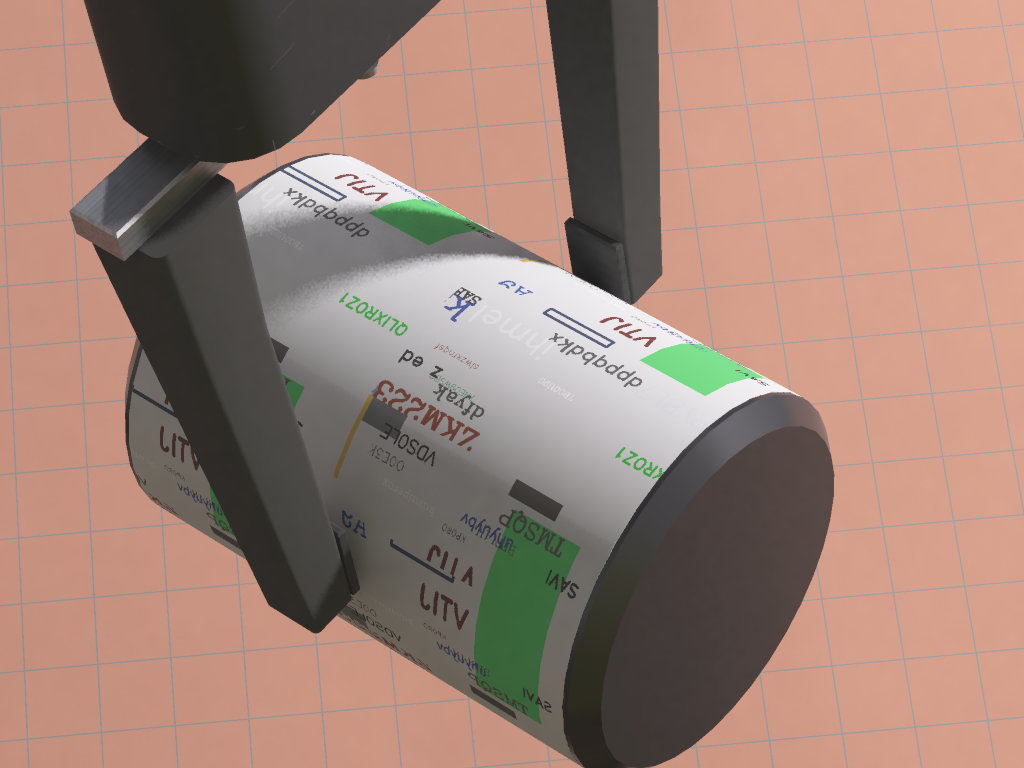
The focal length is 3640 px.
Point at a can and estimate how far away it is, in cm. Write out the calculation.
Pixel: (519, 467)
Opposite edges: (386, 645), (582, 279)
Apparent span = sqrt((582 - 386)^2 + (645 - 279)^2) = 415 px
Actual span: about 7.3 cm
Depth = focal length * actual span / apparent span = 3640 * 7.3 / 415 = 64.0 cm
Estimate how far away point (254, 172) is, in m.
1.011
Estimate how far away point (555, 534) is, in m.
0.599
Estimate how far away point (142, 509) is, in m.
0.964
